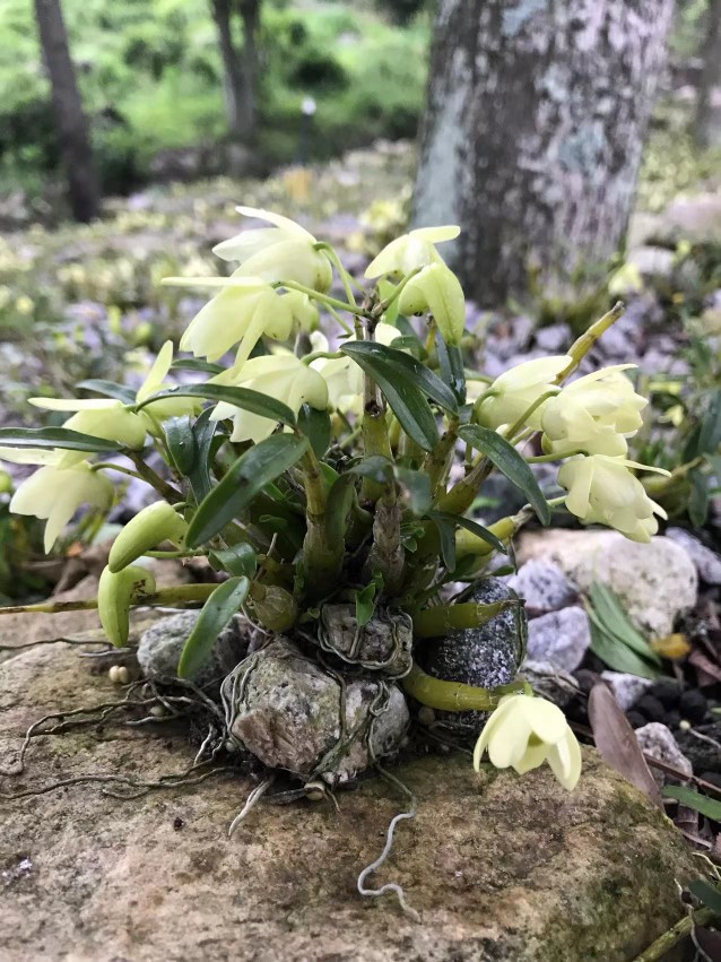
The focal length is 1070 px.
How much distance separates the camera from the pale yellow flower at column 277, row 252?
approx. 35.1 centimeters
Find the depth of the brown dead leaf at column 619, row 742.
approx. 41.5 centimeters
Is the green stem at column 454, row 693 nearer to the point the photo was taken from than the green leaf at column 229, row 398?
no
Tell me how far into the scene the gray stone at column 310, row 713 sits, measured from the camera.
approx. 36.5 centimeters
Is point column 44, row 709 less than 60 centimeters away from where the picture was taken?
yes
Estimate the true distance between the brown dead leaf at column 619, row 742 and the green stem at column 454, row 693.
approx. 8.2 centimeters
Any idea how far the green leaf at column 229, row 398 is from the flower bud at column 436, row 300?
approx. 8.2 centimeters
